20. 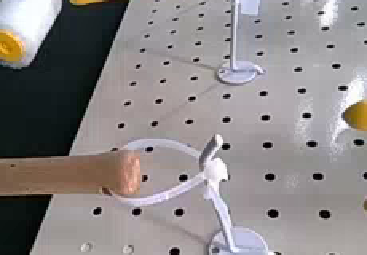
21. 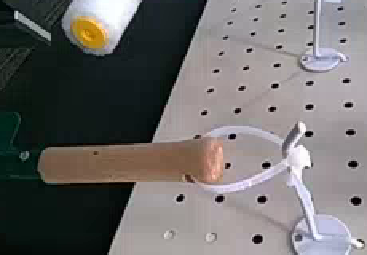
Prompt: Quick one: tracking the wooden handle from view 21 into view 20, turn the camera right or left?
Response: Left.

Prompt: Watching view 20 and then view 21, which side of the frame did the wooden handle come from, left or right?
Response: Left.

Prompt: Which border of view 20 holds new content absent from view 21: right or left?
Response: Right.

